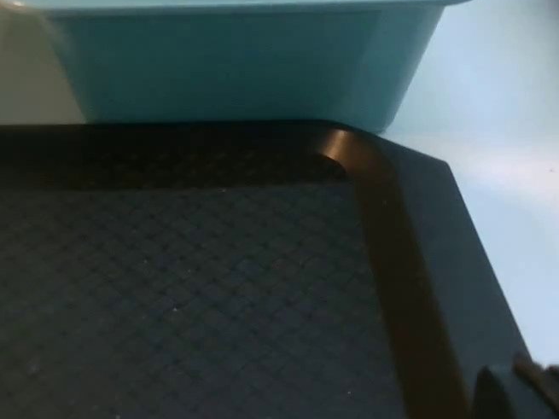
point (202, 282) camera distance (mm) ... 332
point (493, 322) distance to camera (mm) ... 292
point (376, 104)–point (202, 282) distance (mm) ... 165
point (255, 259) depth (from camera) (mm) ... 344
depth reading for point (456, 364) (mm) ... 276
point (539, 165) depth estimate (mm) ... 440
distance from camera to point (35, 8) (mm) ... 356
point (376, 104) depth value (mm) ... 439
